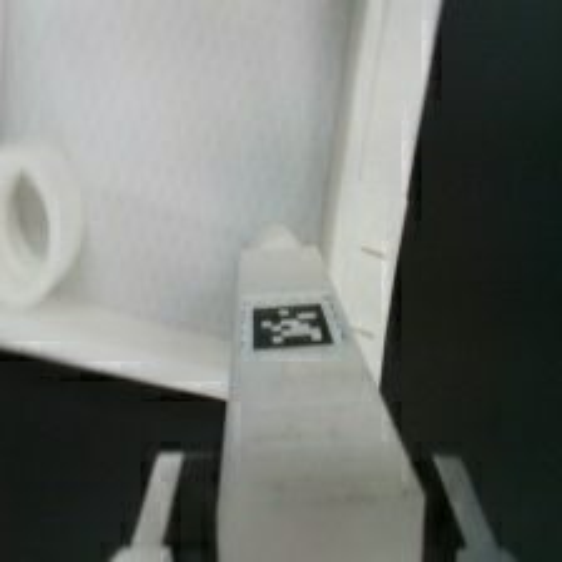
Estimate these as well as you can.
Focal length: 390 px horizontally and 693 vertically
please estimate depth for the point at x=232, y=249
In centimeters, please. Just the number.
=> 18.6
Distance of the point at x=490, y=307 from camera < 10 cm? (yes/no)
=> No
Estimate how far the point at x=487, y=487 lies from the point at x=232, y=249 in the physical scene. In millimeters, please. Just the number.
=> 157
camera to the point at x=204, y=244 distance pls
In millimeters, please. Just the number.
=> 184
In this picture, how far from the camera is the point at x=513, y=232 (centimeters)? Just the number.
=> 20.0
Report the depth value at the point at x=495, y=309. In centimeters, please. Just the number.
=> 20.5
